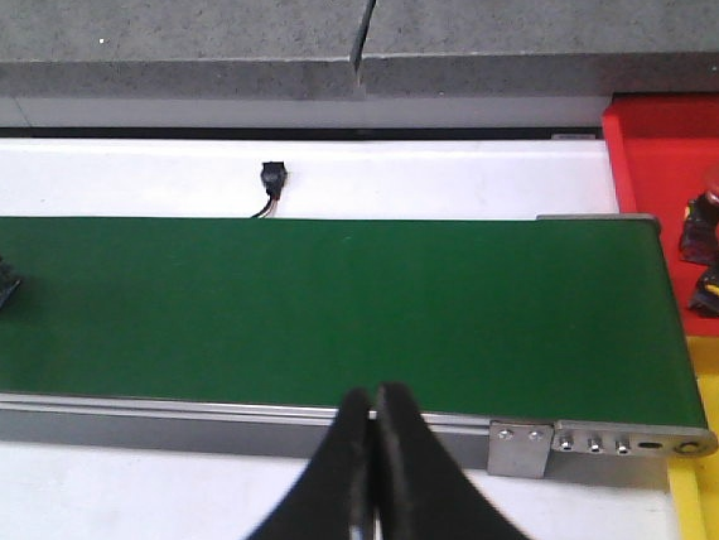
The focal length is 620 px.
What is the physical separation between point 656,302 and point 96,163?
1.733ft

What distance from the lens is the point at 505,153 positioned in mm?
570

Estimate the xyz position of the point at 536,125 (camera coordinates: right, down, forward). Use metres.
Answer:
(0.165, -0.134, 0.575)

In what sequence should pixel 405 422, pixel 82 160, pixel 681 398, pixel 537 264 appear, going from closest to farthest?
pixel 405 422
pixel 681 398
pixel 537 264
pixel 82 160

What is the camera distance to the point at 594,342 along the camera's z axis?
0.354 meters

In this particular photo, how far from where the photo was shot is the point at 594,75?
0.509m

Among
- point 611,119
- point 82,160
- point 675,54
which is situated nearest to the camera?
point 675,54

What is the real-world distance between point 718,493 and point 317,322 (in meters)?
0.253

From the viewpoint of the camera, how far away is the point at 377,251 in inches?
16.45

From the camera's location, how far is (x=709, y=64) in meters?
0.488

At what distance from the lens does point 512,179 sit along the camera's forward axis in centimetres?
54.7

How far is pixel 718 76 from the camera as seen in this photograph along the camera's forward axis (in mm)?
494

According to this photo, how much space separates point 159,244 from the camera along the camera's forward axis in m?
0.448

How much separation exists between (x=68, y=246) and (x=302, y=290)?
0.185 metres

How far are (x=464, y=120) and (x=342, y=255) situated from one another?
9.45 inches

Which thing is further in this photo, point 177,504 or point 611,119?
point 611,119

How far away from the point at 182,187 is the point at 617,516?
45.0cm

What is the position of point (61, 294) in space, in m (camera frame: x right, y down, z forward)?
(-0.203, 0.017, 0.430)

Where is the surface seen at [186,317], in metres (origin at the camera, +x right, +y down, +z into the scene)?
(-0.112, 0.030, 0.403)

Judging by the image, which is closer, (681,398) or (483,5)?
(681,398)

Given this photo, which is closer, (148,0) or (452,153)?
(452,153)

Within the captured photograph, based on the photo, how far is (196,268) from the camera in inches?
16.91

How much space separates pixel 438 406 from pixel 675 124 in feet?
1.201
